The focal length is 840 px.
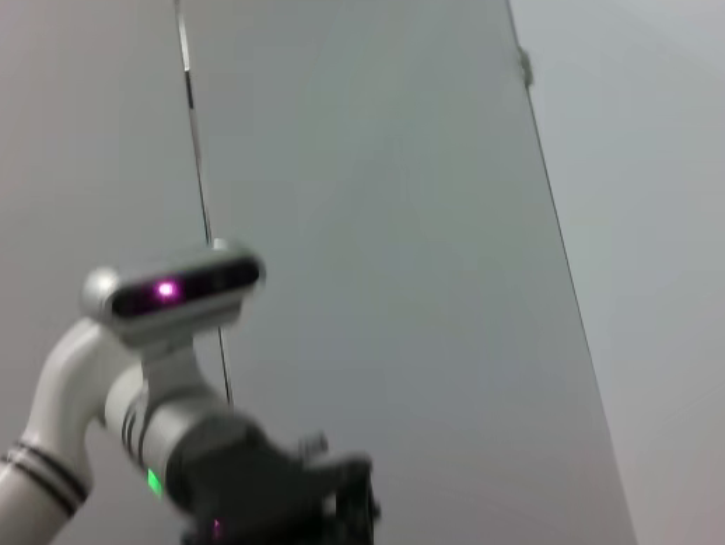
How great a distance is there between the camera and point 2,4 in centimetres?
89.5

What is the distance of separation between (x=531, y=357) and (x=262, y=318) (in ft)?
0.970

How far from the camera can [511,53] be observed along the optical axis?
104.2 cm

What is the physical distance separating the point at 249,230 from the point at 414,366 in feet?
0.733

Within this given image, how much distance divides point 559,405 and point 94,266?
1.643 feet

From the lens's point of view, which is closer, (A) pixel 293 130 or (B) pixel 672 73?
(B) pixel 672 73

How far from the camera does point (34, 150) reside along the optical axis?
85.9 cm

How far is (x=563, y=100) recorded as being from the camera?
967 mm

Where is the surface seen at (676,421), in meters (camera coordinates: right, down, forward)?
(0.304, 0.143, 0.817)

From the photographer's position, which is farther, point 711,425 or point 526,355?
point 526,355

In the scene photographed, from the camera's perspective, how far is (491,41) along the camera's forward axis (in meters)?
1.041

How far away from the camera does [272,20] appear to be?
970 millimetres

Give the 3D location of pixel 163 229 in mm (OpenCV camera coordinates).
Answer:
(-201, -44, 867)

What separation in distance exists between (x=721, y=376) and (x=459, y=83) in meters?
0.458

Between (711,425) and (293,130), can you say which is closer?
(711,425)

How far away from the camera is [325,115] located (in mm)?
952

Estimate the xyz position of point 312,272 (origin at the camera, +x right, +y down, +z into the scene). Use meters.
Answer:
(-0.052, 0.000, 0.892)

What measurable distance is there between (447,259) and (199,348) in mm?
285

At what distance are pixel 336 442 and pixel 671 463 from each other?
1.074 ft

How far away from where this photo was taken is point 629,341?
87.8cm

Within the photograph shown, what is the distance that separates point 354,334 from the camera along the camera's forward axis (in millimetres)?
882
